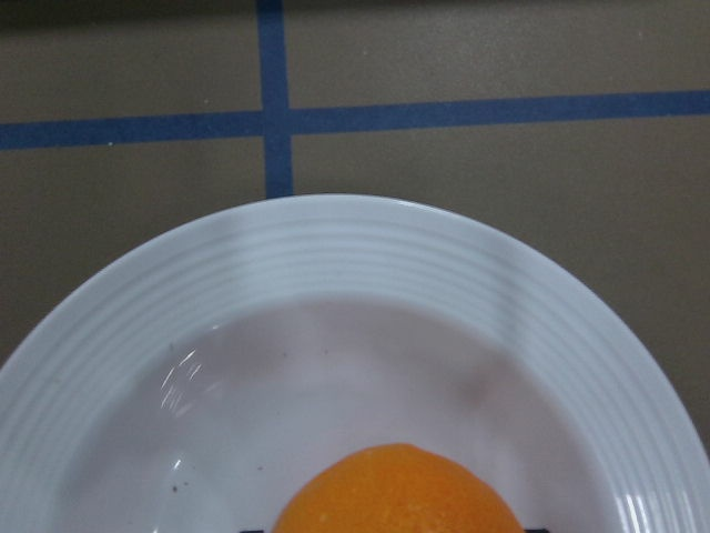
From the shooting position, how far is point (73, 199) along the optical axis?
0.604ft

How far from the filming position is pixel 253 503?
6.65 inches

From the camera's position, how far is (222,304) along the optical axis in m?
0.157

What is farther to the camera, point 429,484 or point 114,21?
point 114,21

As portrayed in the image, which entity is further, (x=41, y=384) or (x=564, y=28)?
(x=564, y=28)

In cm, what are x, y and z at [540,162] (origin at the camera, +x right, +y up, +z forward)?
(6.9, 3.9, 19.1)

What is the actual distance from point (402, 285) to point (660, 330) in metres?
0.101

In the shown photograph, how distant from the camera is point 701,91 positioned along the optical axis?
0.197 m

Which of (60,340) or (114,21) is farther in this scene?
(114,21)

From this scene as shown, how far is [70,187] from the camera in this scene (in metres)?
0.185

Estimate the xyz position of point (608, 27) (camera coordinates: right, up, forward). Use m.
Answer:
(0.099, 0.094, 0.199)

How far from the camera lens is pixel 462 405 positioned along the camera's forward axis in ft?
0.547

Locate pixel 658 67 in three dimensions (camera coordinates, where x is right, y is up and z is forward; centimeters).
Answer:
(11.7, 7.8, 19.8)

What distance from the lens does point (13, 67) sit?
190mm

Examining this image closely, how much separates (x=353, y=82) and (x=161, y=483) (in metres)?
0.154

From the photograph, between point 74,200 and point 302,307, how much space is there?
0.310ft

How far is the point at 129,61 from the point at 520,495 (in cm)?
20.3

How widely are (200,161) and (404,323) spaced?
3.73 inches

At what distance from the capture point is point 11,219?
7.18 inches

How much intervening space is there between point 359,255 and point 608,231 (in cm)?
9.7

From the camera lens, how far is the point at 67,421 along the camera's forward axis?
14.9cm
